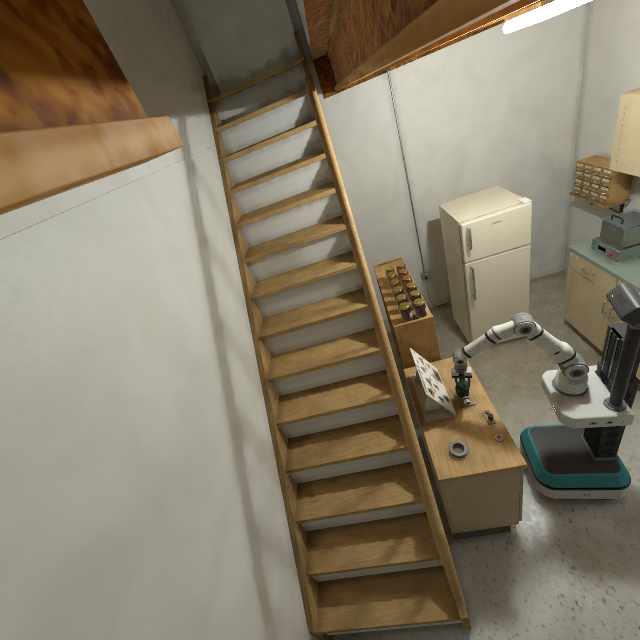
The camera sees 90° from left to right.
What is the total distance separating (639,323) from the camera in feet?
4.30

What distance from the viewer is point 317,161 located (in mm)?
2401

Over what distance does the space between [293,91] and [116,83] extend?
2.88 metres

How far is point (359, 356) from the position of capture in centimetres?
206.1

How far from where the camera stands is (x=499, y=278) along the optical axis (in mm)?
2882

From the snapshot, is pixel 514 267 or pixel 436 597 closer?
pixel 436 597

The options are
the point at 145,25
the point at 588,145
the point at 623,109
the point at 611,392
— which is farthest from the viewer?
the point at 588,145

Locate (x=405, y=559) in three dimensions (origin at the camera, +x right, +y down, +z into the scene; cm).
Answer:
(49.1, 137.5, 182.0)

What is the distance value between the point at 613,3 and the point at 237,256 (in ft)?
11.12

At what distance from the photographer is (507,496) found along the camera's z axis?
1.83 meters

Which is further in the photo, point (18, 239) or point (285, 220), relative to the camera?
point (285, 220)

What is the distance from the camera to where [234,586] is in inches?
52.93

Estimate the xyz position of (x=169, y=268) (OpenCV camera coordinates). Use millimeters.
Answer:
(-726, -249, 1529)

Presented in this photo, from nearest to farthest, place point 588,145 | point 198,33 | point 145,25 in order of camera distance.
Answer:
point 145,25, point 198,33, point 588,145

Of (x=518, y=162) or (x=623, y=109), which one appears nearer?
(x=623, y=109)

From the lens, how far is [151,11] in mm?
2141

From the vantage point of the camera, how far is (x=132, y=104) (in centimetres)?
36.1

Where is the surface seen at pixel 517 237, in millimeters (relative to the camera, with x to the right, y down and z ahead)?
(1659, -693, 2663)

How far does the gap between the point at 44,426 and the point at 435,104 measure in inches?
141.38

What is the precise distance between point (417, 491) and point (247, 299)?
166.2 centimetres

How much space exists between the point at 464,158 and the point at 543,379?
7.851 feet

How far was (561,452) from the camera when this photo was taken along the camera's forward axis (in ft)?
6.94

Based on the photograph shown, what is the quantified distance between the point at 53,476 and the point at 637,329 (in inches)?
82.98
